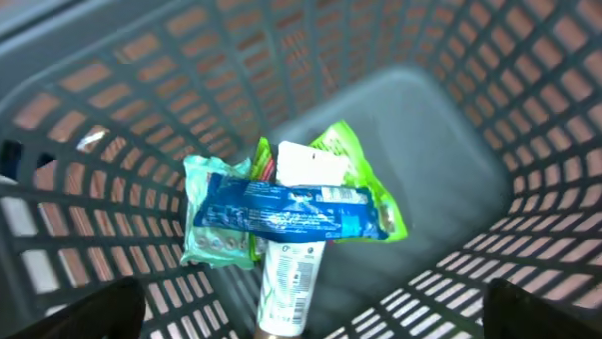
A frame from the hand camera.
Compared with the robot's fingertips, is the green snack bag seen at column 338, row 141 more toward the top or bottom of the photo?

top

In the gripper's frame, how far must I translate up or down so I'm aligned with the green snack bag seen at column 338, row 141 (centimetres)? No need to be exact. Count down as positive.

4

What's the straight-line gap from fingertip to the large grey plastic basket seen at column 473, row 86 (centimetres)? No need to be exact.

35

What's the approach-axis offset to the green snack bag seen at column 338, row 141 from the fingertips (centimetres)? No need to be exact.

27

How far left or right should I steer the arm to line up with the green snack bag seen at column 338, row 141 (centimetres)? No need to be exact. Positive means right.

3

